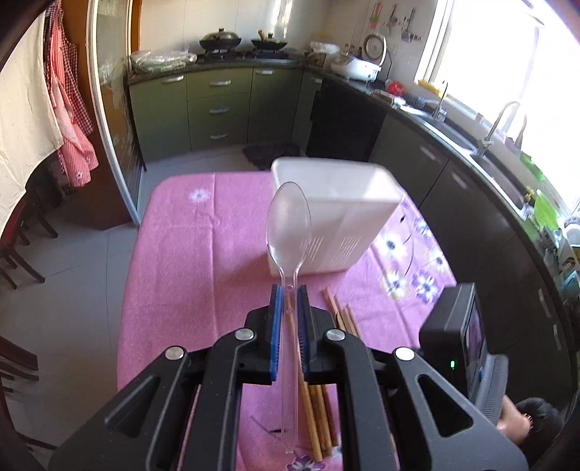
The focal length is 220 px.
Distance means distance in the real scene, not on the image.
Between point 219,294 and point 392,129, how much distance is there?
1.05m

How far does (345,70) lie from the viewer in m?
1.12

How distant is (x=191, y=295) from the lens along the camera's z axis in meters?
0.28

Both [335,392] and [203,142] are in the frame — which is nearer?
[335,392]

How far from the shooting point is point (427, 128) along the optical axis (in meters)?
0.76

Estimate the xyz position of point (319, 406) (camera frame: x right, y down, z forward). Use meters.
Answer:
(0.039, 0.205, 0.211)

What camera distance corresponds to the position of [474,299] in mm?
122

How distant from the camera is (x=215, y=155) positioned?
1720 millimetres

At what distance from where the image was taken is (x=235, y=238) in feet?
1.16

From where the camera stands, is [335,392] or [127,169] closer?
[335,392]

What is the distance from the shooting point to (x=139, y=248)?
12.15 inches

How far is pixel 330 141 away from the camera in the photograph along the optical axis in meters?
1.38

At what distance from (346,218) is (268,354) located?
7.24 inches

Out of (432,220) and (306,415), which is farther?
(432,220)

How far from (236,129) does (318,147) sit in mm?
669

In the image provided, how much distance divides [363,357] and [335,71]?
165.1cm

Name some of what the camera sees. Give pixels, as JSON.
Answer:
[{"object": "clear plastic spoon", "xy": [288, 225]}]

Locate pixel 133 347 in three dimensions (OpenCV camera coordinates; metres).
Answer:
(-0.205, 0.147, 0.216)
